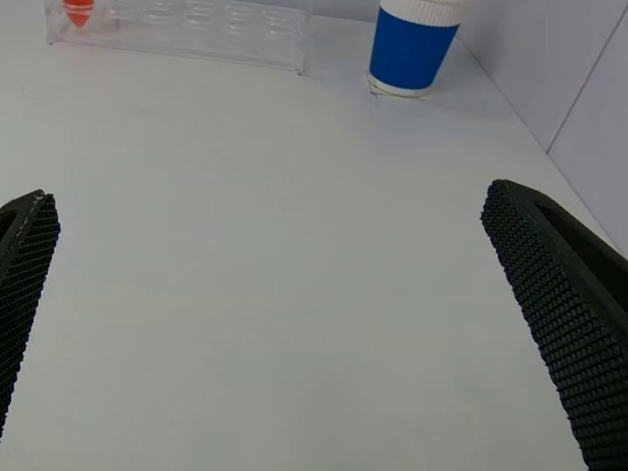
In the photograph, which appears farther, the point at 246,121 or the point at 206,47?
the point at 206,47

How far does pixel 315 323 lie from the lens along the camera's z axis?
28.7 cm

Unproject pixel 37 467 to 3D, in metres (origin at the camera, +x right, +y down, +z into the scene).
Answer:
(-0.104, 0.087, 0.200)

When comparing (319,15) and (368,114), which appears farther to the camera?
(319,15)

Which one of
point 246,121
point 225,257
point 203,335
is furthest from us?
point 246,121

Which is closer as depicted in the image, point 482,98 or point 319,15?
point 482,98

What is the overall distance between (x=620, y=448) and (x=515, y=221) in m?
0.05

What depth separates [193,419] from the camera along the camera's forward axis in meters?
0.23

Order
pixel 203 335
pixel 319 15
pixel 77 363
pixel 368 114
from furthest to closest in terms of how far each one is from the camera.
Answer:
pixel 319 15
pixel 368 114
pixel 203 335
pixel 77 363

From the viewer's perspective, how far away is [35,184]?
0.33 m

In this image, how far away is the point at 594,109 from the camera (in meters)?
0.43

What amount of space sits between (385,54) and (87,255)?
1.077 ft

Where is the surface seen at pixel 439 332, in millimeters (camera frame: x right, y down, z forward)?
(62, 50, 302)

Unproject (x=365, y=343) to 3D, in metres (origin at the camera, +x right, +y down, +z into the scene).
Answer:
(0.024, 0.053, 0.286)

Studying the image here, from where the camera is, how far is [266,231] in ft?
1.10

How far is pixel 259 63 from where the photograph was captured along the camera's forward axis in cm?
52.1

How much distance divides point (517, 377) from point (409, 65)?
30.0 cm

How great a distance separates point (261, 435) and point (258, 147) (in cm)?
22.8

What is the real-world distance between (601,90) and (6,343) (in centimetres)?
44.1

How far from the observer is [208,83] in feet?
1.55

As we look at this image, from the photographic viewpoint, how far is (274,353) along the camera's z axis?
0.27 m

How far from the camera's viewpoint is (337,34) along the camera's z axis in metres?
0.62

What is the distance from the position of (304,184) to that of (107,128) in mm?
146
